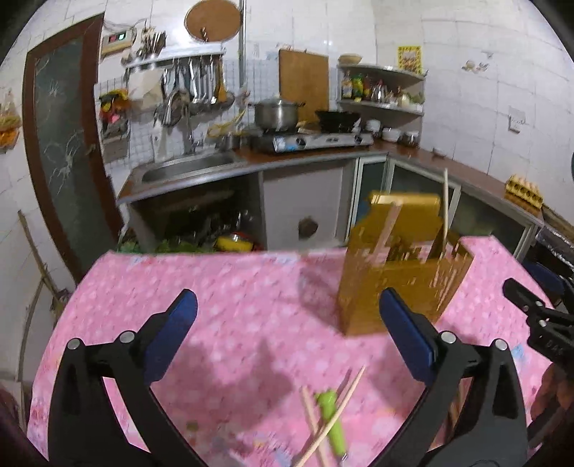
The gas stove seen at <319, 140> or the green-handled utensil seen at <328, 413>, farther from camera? The gas stove
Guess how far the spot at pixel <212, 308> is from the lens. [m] Approx. 0.296 m
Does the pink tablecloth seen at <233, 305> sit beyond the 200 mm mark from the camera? Yes
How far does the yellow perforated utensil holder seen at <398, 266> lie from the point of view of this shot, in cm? Approx. 19.0 cm
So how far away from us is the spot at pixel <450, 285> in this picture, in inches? Approx. 8.2 in
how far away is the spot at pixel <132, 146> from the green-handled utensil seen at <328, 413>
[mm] Approx. 1448 mm
